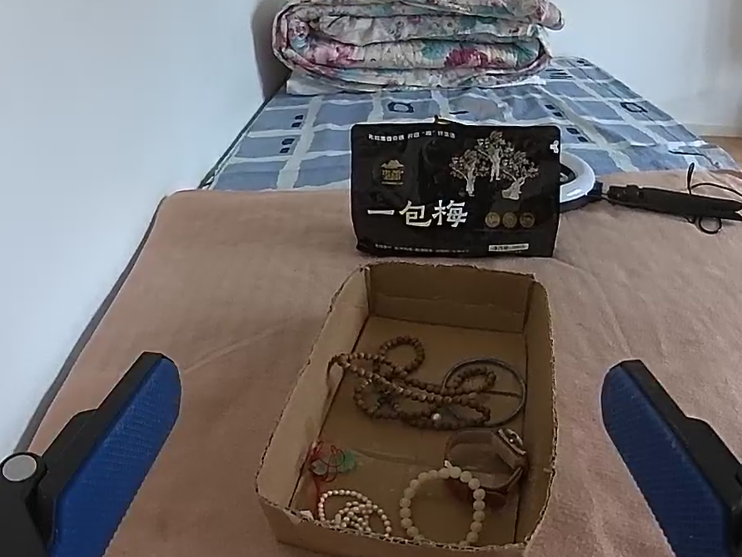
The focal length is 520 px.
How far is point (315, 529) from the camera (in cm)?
25.2
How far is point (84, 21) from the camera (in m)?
0.49
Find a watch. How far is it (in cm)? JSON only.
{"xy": [487, 459], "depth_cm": 33.9}
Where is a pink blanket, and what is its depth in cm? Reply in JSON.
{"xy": [676, 355], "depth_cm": 41.4}
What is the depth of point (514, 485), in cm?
31.4
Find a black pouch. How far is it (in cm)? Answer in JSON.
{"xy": [454, 193], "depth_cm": 57.0}
